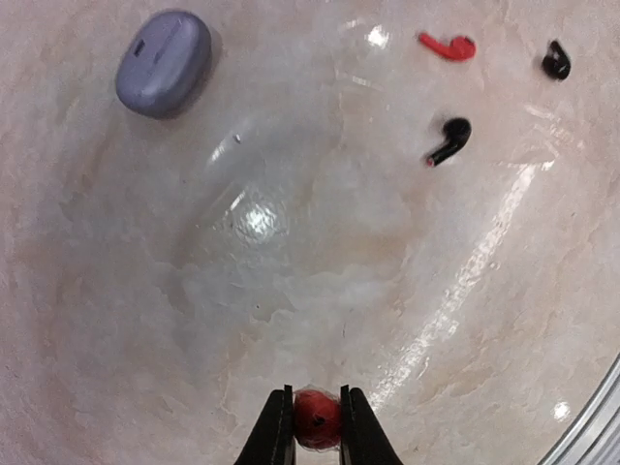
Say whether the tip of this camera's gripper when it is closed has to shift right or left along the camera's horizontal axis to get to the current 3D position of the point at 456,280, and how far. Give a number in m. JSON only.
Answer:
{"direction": "right", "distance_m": 0.078}

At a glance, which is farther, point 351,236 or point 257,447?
point 351,236

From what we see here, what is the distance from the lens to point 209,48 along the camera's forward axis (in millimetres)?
167

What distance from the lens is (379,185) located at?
0.17 m

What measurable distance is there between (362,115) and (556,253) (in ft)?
0.46

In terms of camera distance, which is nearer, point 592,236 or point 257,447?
point 257,447

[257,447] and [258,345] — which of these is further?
[258,345]

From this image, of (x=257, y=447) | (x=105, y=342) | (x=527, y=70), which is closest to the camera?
(x=257, y=447)

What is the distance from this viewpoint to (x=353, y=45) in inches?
6.68

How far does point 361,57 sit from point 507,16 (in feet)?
0.35

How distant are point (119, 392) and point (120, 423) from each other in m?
0.03

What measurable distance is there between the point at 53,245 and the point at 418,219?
0.762 feet

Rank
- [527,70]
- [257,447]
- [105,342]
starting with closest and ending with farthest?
[257,447], [527,70], [105,342]

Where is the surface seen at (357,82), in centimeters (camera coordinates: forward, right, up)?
(17.1, 2.5, 8.1)

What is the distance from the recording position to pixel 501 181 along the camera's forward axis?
0.555 ft

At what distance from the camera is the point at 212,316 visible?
0.18 m

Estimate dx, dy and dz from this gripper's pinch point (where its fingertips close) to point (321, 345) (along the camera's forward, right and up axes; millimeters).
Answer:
(85, 4, -10)

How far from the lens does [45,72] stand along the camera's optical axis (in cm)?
18.2

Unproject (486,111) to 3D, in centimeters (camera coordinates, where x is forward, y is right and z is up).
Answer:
(16.7, 9.9, 6.8)

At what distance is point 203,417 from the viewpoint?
187mm

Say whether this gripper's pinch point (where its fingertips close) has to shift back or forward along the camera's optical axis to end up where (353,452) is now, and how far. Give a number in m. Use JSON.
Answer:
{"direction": "back", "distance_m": 0.030}

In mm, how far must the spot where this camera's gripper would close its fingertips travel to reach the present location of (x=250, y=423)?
118

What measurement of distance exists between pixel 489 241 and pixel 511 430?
133mm

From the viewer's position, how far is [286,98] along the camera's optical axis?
0.17m

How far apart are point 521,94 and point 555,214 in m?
0.07

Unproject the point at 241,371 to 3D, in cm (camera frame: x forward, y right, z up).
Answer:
(18.3, -4.0, -8.0)

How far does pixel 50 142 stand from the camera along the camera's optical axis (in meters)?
0.18
